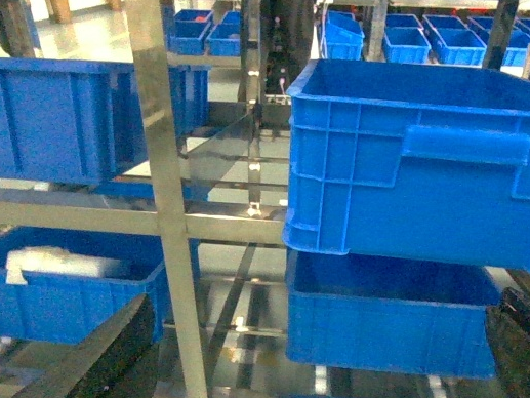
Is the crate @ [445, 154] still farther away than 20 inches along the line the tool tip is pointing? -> no
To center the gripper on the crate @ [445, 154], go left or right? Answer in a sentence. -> To line up with the crate @ [445, 154], the gripper must shift right.
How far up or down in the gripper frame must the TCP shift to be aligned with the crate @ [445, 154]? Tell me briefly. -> It's 3.2 inches down in the gripper's frame.
